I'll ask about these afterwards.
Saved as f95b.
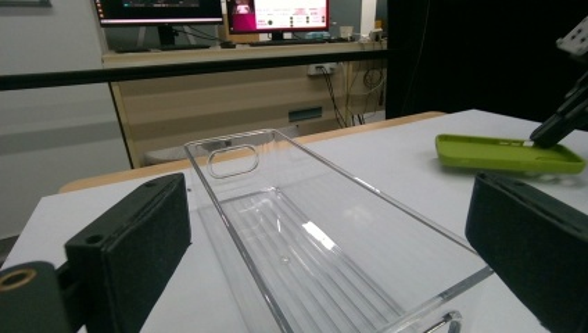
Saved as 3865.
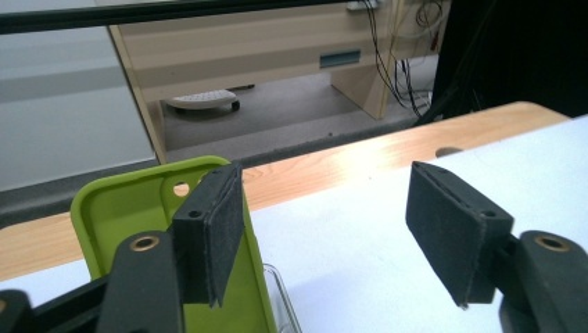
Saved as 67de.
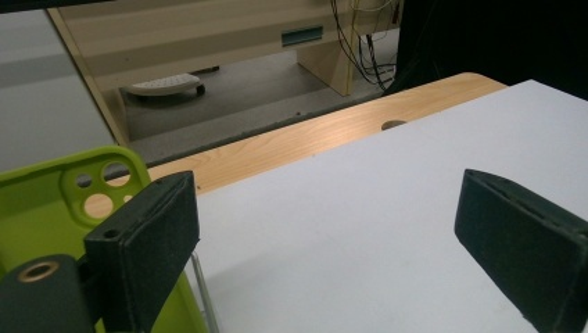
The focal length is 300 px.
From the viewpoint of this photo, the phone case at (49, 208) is 14.4 cm away.
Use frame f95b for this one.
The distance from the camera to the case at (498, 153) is 38.8 cm.
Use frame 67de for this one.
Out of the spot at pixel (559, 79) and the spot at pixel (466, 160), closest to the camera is the spot at pixel (466, 160).
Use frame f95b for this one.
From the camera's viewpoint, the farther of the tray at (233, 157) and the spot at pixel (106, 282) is the tray at (233, 157).
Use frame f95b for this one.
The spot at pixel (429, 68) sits 149.8 cm from the camera.
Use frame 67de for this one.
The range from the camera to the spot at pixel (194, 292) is 23.1 cm.
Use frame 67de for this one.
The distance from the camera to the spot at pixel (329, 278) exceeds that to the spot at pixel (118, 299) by 17.7 cm.
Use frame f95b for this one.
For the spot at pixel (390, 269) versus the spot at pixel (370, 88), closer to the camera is the spot at pixel (390, 269).
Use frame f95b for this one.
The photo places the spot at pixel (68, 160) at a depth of 123.8 cm.
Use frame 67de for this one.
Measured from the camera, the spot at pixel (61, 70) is 103.8 cm away.
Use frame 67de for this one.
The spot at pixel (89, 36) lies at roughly 105.1 cm from the camera.
